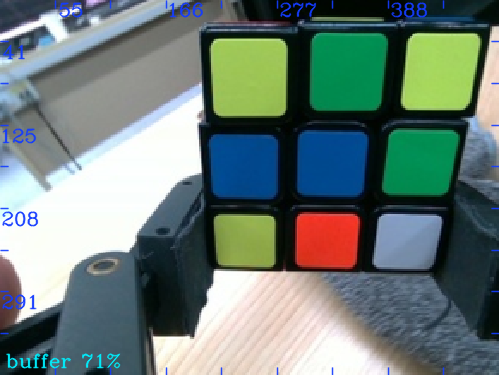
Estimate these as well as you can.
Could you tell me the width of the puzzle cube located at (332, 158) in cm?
5.9cm.
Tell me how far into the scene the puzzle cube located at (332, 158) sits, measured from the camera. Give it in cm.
8.1cm.
